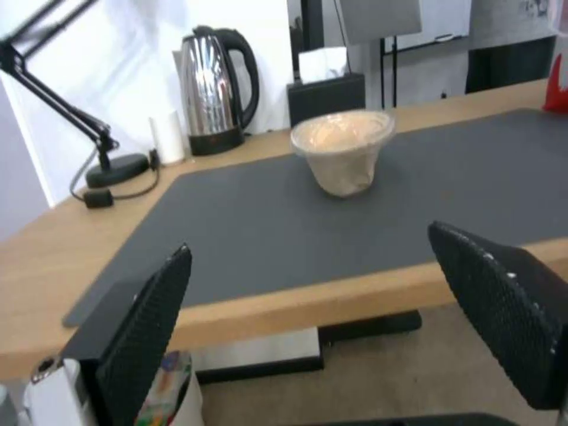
Q: Depth of the point at [60, 263] from the viewer, in cm?
A: Roughly 39.7 cm.
Q: Does the camera see the point at [45, 318] at a greater distance than the point at [358, 305]? Write 1 for yes and 0 for no.
A: 1
Q: How far off is the point at [212, 318] from the point at [45, 318], in cm?
A: Roughly 19.3 cm.
Q: How far back from the lens is the point at [548, 328], in cm?
A: Roughly 6.8 cm.
Q: How far apart are the point at [60, 263] and the point at [532, 43] in real space, point to point, in cm?
A: Roughly 143.8 cm.
Q: Estimate the camera's range to the point at [532, 43]. In cm, please.
A: Roughly 101.0 cm.
Q: Check whether the distance from the camera to the point at [212, 318] exceeds 18 cm. Write 1 for yes and 0 for no.
A: 1
